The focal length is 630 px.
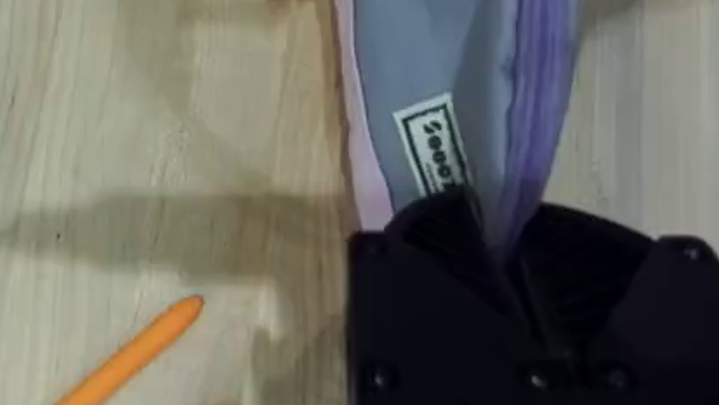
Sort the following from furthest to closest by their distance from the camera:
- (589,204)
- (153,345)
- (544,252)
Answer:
(589,204) → (153,345) → (544,252)

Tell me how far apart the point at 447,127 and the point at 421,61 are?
0.023 metres

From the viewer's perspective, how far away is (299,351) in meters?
0.248

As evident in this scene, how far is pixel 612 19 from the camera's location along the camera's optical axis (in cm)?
28.8

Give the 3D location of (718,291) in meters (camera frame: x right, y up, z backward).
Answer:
(0.083, -0.020, -0.151)

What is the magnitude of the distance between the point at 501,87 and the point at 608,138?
12.1cm

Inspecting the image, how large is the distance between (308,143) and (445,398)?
0.152 metres

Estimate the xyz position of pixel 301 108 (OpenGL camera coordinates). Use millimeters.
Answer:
(-24, 39, -260)

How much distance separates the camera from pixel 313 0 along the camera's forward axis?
0.266 m

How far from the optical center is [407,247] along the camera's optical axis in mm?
163

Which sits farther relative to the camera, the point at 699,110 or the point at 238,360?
the point at 699,110

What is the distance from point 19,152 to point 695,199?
28.2cm

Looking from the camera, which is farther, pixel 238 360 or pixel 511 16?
pixel 238 360

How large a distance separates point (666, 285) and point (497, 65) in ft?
0.240

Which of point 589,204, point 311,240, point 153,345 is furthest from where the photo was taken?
point 589,204

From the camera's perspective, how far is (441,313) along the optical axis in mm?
144

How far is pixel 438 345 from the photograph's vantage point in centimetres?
13.7

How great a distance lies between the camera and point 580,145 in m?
0.278

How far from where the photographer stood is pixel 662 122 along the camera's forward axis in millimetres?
285

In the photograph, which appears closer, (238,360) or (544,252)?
(544,252)

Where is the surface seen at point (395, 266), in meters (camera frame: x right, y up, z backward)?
(0.009, -0.016, -0.156)

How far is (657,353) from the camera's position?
13.5cm

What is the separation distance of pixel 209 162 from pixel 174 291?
0.170 feet
